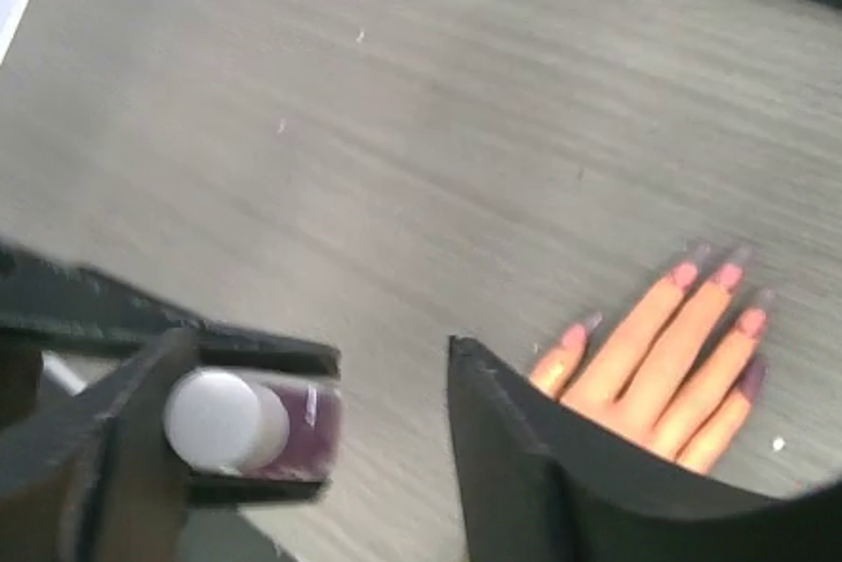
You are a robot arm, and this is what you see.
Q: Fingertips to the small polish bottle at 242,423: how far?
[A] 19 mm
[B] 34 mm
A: B
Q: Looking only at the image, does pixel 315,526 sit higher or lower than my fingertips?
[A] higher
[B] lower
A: B
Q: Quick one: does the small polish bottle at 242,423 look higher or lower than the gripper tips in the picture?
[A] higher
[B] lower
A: B
